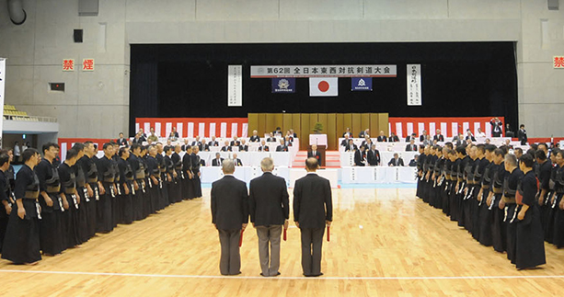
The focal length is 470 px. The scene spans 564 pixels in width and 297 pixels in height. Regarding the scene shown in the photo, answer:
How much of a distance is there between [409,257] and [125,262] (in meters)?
4.19

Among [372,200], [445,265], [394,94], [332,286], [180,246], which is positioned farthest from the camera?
[394,94]

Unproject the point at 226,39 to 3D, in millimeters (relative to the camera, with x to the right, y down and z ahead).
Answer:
(-2742, -5431, 23137)

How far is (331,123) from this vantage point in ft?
84.4

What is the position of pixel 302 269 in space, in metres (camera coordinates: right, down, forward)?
(0.27, 1.65, 6.34)

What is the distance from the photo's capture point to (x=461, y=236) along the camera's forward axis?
28.4ft

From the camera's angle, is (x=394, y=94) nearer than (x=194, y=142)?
No

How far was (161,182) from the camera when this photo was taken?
11.9 m

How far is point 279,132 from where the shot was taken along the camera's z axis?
22529 millimetres

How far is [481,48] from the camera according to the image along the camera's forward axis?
77.0ft

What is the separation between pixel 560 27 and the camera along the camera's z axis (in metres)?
22.7

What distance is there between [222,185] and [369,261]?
8.33 feet

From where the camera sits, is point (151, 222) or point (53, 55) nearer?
point (151, 222)

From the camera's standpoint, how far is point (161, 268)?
6.38 metres

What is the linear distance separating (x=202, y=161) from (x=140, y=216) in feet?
26.9

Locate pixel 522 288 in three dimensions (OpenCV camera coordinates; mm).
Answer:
(2800, 1632, 5474)

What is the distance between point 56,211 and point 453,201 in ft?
25.9

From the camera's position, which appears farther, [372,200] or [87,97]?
[87,97]

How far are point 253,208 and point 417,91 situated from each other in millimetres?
20845

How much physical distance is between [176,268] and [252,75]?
19.9 meters

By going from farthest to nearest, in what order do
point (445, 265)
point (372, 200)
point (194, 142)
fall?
point (194, 142)
point (372, 200)
point (445, 265)

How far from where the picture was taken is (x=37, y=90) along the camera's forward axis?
79.0ft

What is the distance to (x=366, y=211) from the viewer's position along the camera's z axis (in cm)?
1185
